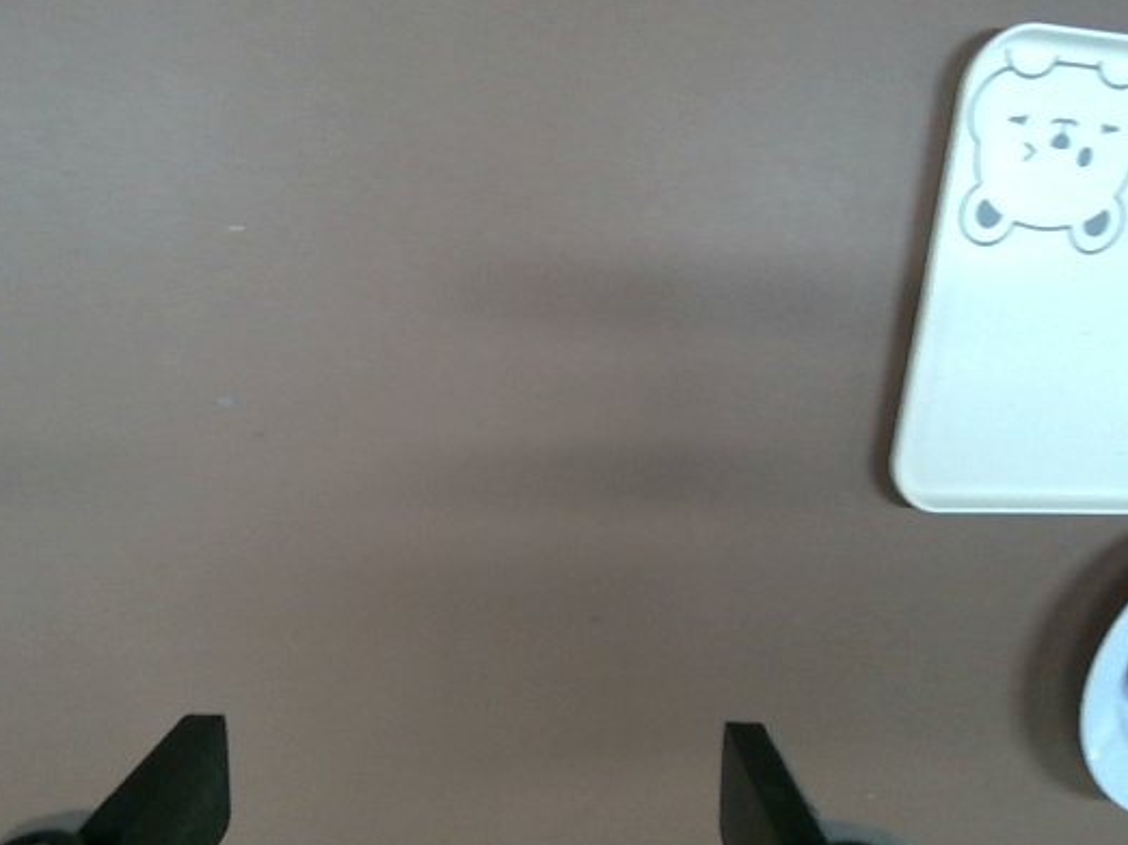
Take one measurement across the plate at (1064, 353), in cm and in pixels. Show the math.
Real span ≈ 27.8 cm
Edges: (1053, 27), (1053, 511)
Span in the image = 511 - 27 = 484 px
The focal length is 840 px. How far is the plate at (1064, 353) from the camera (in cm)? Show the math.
Distance from the camera = focal length * real span / span in the image = 840 * 27.8 / 484 = 48.2 cm
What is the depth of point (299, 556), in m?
0.449
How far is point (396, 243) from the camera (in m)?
0.415
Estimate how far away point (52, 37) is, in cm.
36.7
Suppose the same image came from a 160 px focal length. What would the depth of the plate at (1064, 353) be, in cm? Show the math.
Distance from the camera = focal length * real span / span in the image = 160 * 27.8 / 484 = 9.2 cm
